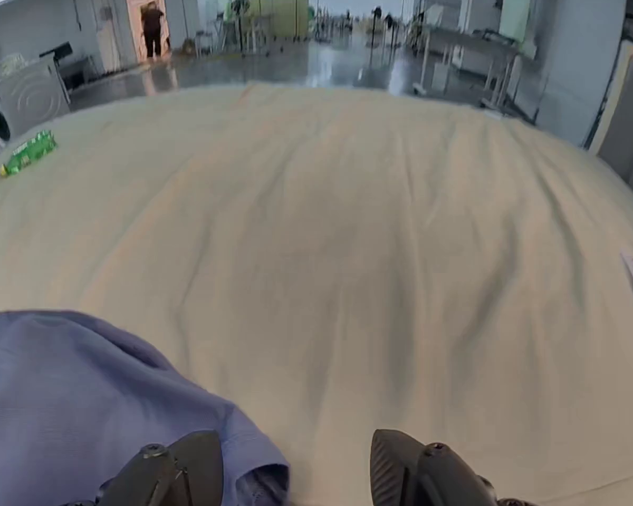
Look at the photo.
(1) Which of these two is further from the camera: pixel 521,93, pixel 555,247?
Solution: pixel 521,93
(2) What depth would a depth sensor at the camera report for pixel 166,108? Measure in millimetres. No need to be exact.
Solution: 597 mm
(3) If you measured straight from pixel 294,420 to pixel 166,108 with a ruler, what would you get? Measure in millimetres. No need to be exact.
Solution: 709 mm
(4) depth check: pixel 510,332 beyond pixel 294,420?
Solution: yes
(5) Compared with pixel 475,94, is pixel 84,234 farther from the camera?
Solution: no
